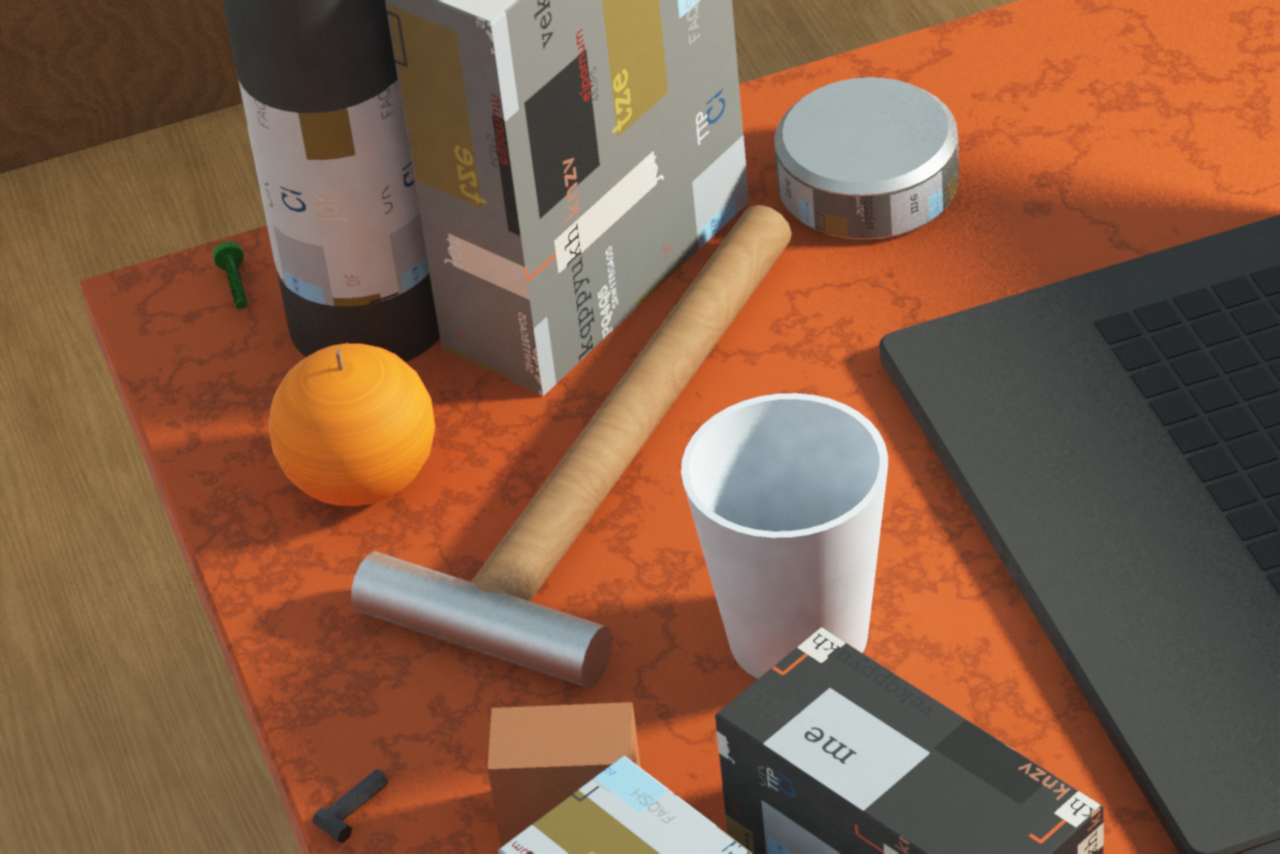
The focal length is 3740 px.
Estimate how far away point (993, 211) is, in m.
1.737
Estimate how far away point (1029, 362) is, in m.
1.643
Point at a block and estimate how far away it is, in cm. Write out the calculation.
Position in the image: (552, 756)
Edge pixels: (489, 778), (639, 759)
Size in pixels = √((639 − 489)² + (778 − 759)²) = 151 px
Physical size ≈ 5.9 cm
Depth = focal length × physical size ÷ size in pixels = 3740 × 5.9 ÷ 151 = 146.1 cm
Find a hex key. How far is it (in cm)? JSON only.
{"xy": [348, 806], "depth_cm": 149.6}
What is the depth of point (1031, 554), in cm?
155.8
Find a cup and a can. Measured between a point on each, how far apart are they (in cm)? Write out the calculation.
Cup: pixel (787, 490), depth ≈ 153.8 cm
Can: pixel (867, 158), depth ≈ 171.8 cm
Gap across the image ≈ 15.6 cm
Depth gap = 171.8 − 153.8 = 18.0 cm
Straight-line distance = √(gap across the image² + depth gap²) = √(15.6² + 18.0²) = 23.8 cm
